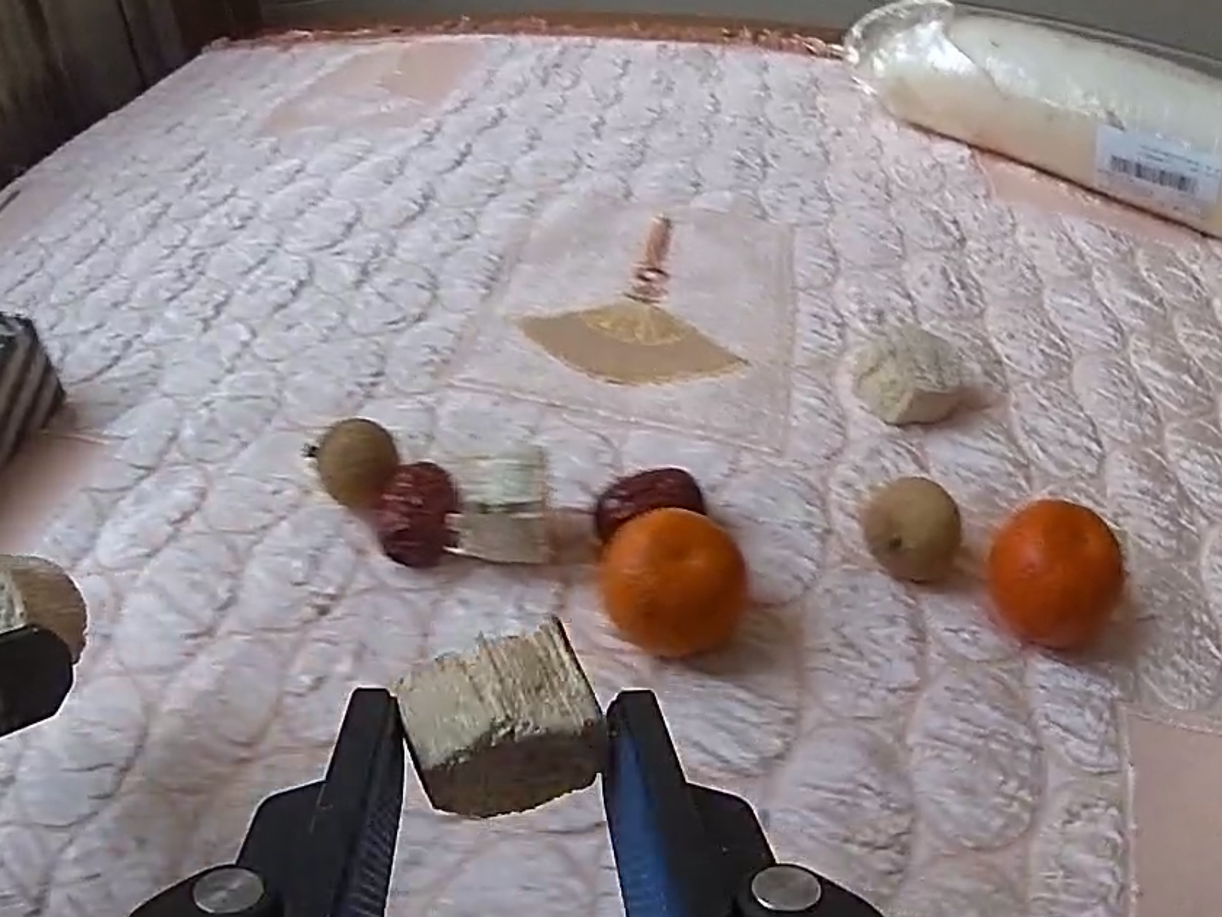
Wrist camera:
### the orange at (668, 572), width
About 32 millimeters across.

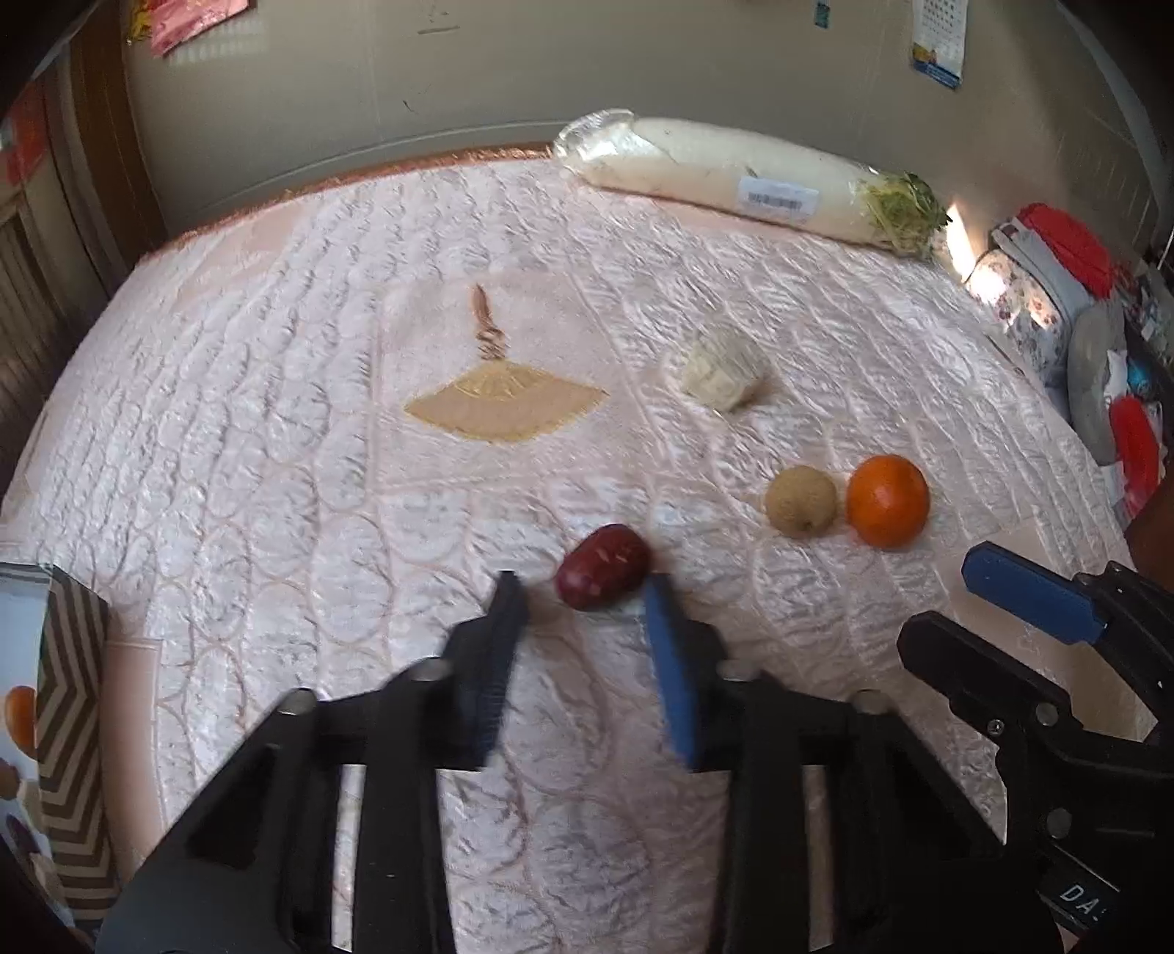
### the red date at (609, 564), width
About 19 millimeters across.

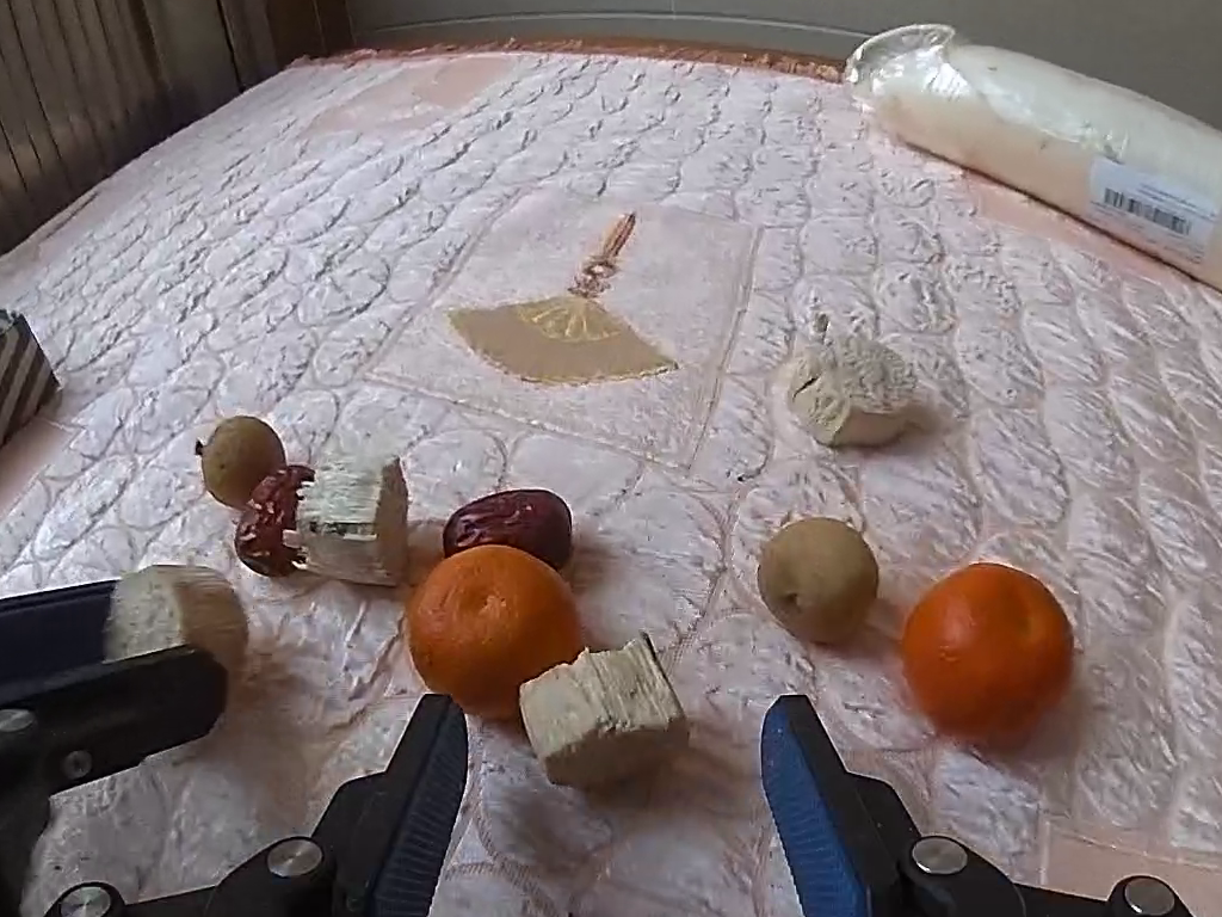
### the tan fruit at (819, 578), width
About 24 millimeters across.

